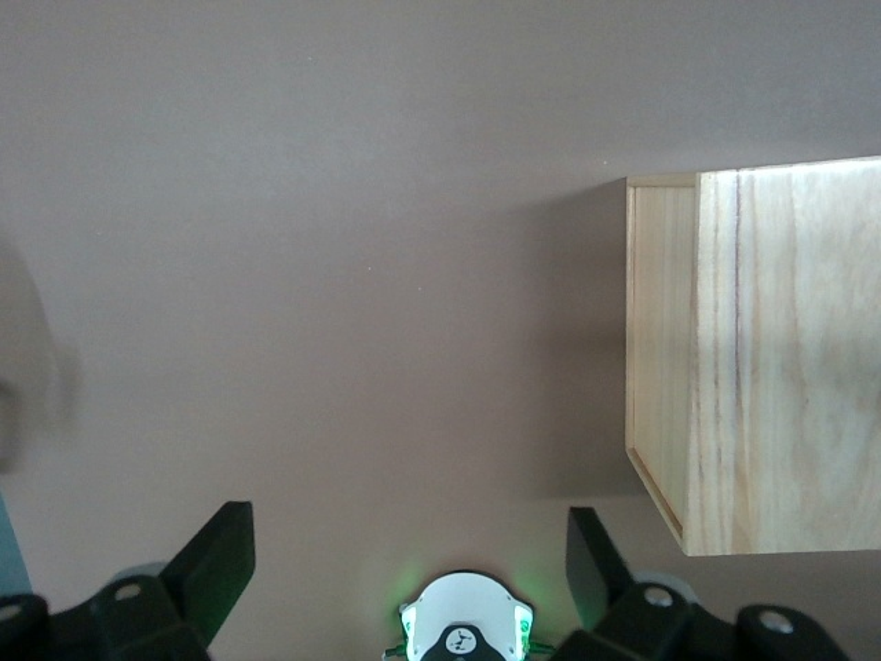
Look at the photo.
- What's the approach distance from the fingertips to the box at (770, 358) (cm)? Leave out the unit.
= 27.8
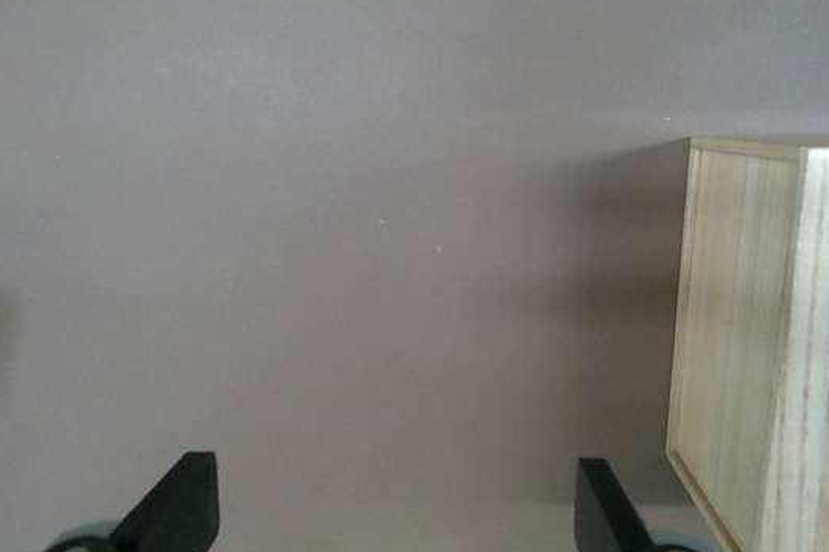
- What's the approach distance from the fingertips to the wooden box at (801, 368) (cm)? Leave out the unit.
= 26.0
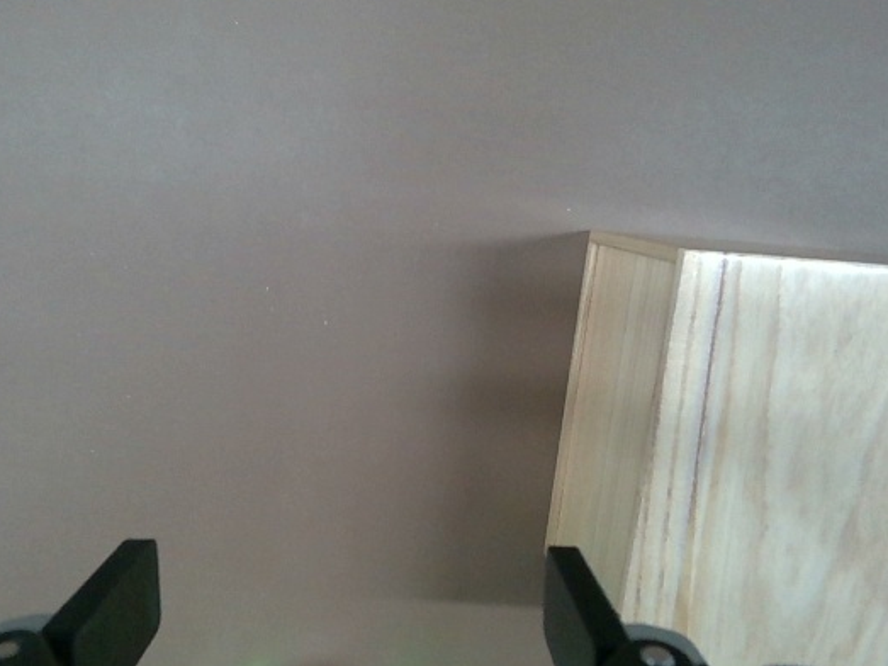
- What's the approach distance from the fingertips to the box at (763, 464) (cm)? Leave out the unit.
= 29.6
